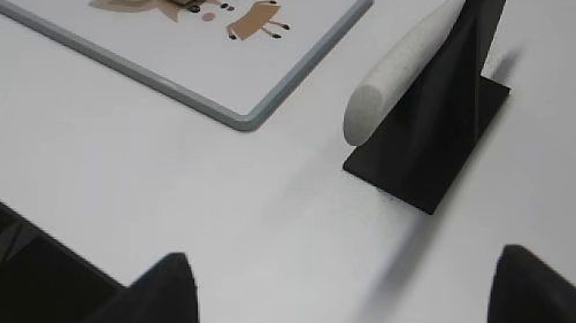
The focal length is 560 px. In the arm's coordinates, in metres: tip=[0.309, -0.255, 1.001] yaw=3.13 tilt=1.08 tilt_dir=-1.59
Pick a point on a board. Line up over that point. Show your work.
Board: at (229, 54)
Where the gripper would land: below the image
Offset right in the image ≈ -0.091 m
Offset up in the image ≈ 0.327 m
Image right, in the arm's axes = (cos(yaw), sin(yaw)) = (cos(3.13), sin(3.13)) = (-1.000, 0.012)
Image up, in the arm's axes = (-sin(yaw), cos(yaw)) = (-0.012, -1.000)
Move = offset right * image right + offset up * image up = -0.091 * (-1.000, 0.012) + 0.327 * (-0.012, -1.000) = (0.087, -0.328) m
Target = tip + move = (0.309, -0.255) + (0.087, -0.328) = (0.396, -0.583) m
Length of the move = sqrt(0.087^2 + (-0.328)^2) = 0.339 m
Lined up already (within 0.02 m)? 0.339 >= 0.02, so no
